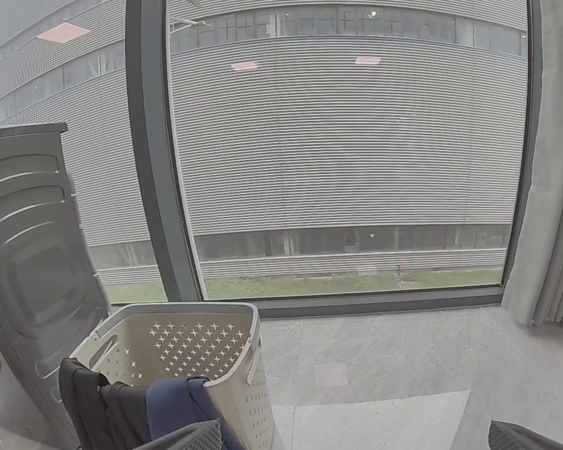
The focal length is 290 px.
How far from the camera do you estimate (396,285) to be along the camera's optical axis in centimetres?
118.8

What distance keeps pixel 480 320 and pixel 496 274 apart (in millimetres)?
306

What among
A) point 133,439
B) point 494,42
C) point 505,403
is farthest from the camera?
point 494,42

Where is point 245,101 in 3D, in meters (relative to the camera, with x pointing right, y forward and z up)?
(-0.141, 1.078, 0.456)

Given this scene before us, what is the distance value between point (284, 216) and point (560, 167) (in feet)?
3.340

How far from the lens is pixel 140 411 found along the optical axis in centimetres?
41.3

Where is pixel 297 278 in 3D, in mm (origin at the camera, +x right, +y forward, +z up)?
(66, 1235, -227)

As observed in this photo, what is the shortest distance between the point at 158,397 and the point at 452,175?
46.69 inches

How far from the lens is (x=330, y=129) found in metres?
1.066

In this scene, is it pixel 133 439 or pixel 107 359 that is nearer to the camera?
pixel 133 439

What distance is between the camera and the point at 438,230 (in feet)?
3.626

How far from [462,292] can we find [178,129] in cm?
137.3

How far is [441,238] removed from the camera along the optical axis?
1.110 metres

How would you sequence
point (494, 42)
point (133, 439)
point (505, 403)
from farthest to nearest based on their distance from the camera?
point (494, 42), point (505, 403), point (133, 439)

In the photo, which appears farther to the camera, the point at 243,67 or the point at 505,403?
the point at 243,67

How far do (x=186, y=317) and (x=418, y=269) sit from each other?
0.960 meters

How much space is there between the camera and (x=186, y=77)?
1.079m

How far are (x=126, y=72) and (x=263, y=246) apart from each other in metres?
0.826

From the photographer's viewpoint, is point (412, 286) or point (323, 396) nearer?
point (323, 396)

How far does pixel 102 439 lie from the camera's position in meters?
0.436

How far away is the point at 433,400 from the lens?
64.2 centimetres

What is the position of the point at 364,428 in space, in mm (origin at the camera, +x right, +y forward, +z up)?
(195, 605, -518)

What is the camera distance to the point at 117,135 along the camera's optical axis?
1131 mm
